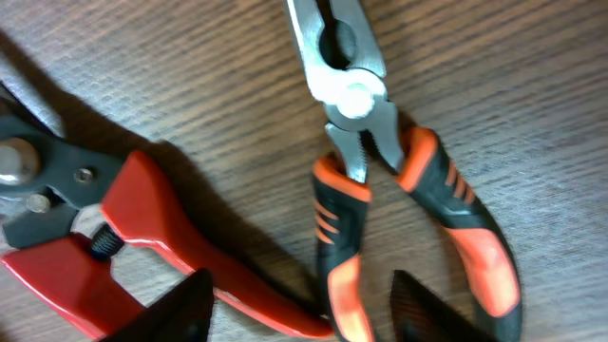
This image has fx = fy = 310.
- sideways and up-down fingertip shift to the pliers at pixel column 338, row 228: Right 0.01 metres and up 0.02 metres.
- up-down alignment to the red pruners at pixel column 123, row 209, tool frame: Up 0.02 metres.
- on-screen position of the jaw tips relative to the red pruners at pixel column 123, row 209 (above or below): Below.
